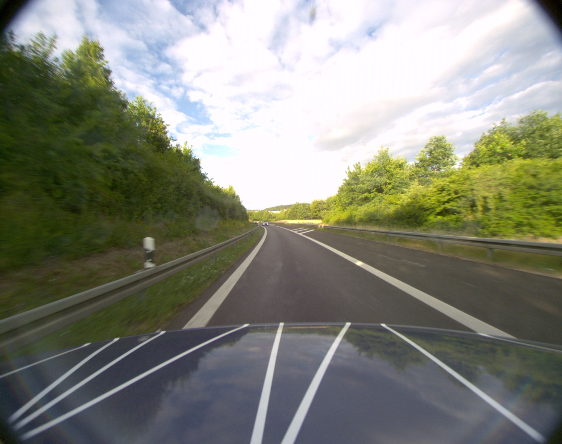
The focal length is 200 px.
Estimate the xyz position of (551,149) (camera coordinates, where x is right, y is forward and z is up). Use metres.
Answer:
(22.29, 16.34, 6.20)

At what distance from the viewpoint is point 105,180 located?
8721 mm

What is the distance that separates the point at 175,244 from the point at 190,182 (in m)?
6.23

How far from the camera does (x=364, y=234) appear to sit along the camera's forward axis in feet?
53.8

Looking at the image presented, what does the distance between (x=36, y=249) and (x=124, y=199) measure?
5070 mm

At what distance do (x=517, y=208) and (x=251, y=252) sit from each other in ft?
41.8

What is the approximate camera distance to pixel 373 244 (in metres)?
12.2

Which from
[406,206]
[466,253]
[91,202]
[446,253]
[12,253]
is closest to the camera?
[12,253]

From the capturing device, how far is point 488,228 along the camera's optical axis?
32.4 ft

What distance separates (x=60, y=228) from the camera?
524 centimetres

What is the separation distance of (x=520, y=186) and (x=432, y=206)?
14.3 ft

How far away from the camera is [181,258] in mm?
9087

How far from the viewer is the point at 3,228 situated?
14.1 ft

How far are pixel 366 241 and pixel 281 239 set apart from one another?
7099 mm

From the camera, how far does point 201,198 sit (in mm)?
19611

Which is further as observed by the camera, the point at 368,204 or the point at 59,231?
the point at 368,204

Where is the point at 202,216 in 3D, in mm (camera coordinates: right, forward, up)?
(-7698, 19073, 711)

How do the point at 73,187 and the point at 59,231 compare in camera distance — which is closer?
the point at 59,231

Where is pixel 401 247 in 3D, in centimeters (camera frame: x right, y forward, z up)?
(644, 1068, -127)

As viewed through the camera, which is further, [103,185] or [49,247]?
[103,185]

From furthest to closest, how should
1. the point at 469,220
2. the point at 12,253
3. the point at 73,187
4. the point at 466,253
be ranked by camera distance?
the point at 469,220 → the point at 466,253 → the point at 73,187 → the point at 12,253

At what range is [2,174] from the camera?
4.78 m

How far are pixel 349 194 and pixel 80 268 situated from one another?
33.6 m
